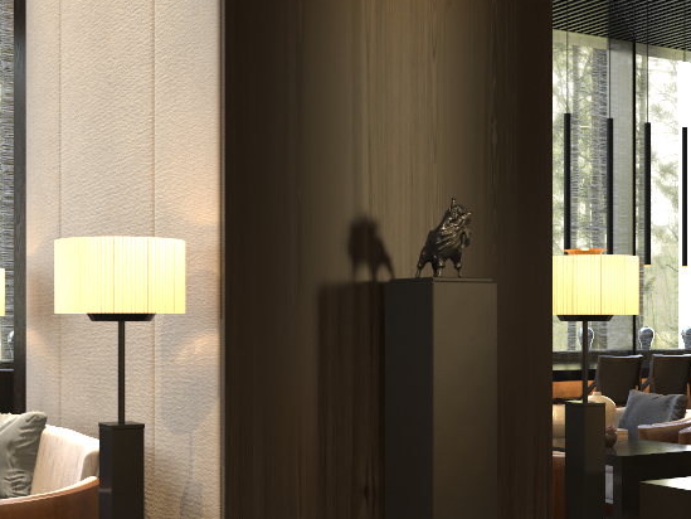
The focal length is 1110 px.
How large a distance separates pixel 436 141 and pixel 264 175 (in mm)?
647

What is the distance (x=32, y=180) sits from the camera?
15.9 feet

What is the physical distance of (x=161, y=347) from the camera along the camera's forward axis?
363 cm

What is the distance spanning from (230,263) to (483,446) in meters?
0.92

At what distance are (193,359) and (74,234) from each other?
118 cm

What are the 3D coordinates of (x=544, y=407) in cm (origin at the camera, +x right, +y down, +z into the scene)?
(67, 51, 385)

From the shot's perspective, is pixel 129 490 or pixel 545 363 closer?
pixel 129 490

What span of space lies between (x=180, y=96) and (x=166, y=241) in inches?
26.5

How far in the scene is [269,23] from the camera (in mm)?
3331

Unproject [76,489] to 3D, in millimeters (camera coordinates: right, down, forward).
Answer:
(-820, 700, 3311)

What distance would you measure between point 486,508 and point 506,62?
1.48 m

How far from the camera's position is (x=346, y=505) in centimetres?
340

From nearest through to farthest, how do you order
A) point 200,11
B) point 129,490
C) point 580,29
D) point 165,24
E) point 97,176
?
point 129,490, point 200,11, point 165,24, point 97,176, point 580,29

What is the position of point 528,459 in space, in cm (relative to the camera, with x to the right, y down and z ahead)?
(61, 67, 380)

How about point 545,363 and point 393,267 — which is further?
point 545,363

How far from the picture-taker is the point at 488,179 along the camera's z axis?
3.76 meters

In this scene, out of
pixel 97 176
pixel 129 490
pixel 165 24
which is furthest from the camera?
pixel 97 176

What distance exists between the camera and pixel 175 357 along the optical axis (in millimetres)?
3533

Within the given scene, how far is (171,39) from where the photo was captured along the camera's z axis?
11.9 ft

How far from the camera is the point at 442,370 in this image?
3.26 meters

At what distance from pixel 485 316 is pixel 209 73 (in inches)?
43.3

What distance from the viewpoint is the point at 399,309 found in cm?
338

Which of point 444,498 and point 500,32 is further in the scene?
point 500,32
